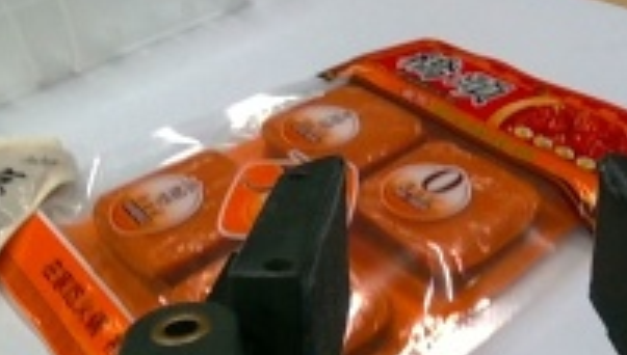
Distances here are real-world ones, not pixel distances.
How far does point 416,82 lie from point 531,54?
83 millimetres

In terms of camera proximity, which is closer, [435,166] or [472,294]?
[472,294]

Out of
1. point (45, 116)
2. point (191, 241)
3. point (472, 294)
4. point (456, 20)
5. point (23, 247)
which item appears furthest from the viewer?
point (456, 20)

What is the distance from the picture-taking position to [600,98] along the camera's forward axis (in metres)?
0.34

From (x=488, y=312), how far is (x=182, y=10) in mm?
292

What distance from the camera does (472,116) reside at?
1.040 ft

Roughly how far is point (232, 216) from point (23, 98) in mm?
195

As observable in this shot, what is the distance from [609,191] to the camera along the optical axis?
0.09 metres

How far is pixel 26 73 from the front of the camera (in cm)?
39.3

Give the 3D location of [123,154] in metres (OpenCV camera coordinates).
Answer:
(-0.089, -0.012, 0.343)

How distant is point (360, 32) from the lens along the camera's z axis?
42.6 cm

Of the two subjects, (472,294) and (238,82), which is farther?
(238,82)

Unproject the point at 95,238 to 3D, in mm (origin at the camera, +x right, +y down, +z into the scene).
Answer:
(-83, 23, 280)

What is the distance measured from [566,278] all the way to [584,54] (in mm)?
185

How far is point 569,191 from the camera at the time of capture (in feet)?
0.86

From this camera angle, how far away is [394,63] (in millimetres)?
368

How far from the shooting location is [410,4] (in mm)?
451

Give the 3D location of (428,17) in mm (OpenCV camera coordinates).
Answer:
(76, -105, 434)

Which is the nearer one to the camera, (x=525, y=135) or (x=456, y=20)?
(x=525, y=135)

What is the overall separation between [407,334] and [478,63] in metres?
0.19

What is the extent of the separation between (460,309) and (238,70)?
8.71 inches

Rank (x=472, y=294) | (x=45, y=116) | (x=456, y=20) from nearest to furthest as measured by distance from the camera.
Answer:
(x=472, y=294) < (x=45, y=116) < (x=456, y=20)

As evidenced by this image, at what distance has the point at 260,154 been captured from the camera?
29.6 centimetres
